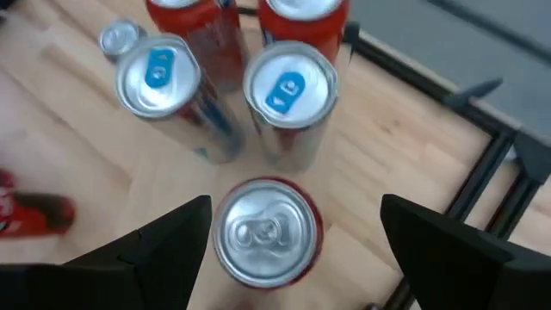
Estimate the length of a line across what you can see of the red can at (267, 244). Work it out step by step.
Actual size ≈ 5.7 cm
Opposite edges: (267, 177), (267, 288)
Size in pixels = 288 − 177 = 111 px
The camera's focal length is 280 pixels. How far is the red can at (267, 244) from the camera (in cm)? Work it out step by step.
Distance from the camera = focal length × actual size / size in pixels = 280 × 5.7 / 111 = 14.4 cm
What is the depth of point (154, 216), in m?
0.278
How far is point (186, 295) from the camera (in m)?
0.084
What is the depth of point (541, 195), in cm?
38.8
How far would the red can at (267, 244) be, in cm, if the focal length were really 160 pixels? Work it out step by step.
Distance from the camera = focal length × actual size / size in pixels = 160 × 5.7 / 111 = 8.2 cm
